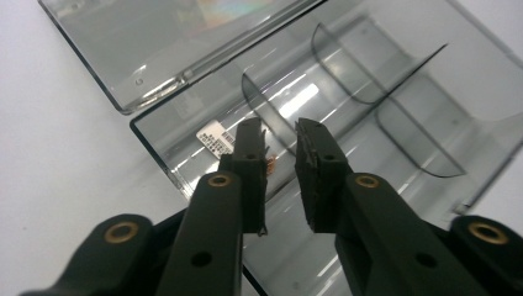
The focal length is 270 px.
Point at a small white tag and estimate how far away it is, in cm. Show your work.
Position in the image: (212, 136)
Edges: (208, 149), (226, 130)
Size in the image = sqrt((226 - 208)^2 + (149 - 130)^2) = 26 px
True size: about 1.5 cm
Depth = focal length * true size / size in the image = 270 * 1.5 / 26 = 15.6 cm
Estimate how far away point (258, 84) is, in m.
0.17
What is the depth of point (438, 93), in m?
0.19
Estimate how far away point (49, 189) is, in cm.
14.0
